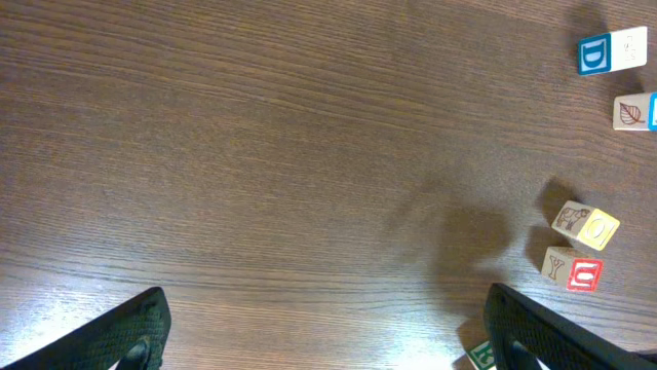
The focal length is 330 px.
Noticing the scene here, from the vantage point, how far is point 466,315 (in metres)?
0.33

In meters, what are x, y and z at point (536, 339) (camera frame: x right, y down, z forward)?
(0.046, 0.034, 0.073)

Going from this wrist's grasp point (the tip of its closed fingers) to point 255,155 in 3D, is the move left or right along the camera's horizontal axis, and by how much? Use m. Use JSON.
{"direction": "left", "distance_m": 0.060}

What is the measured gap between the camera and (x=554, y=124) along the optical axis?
11.76 inches

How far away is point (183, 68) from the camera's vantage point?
256 millimetres

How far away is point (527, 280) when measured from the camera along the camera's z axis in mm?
326

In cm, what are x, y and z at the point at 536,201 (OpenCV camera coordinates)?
(19.4, 1.5, 31.1)

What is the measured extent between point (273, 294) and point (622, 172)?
0.35 meters

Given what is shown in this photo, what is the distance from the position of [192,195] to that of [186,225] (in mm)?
26

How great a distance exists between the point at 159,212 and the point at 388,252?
200 mm

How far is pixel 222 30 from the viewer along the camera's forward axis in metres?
0.25

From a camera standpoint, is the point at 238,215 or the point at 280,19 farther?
the point at 238,215

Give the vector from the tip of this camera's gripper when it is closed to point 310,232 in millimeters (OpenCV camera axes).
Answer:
(-16, 7, 196)

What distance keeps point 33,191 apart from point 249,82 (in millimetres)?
191

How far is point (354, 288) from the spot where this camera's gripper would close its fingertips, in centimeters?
22.0

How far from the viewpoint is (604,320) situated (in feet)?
1.13

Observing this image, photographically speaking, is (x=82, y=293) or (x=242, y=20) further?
(x=82, y=293)

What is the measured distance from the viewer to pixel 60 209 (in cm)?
26.5

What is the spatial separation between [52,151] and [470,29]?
0.35 metres

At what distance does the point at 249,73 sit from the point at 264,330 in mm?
224

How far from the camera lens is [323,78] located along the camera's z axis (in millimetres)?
269

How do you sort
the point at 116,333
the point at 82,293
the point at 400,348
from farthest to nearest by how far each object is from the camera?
the point at 400,348, the point at 82,293, the point at 116,333

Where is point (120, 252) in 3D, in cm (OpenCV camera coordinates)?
(-17.5, 5.5, 27.6)

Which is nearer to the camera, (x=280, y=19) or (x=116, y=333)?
(x=116, y=333)

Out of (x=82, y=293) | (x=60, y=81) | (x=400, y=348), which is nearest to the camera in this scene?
(x=60, y=81)

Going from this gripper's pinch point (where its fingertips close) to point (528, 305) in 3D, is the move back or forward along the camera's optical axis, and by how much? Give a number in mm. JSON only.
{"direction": "back", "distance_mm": 18}

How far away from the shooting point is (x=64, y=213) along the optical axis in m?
0.27
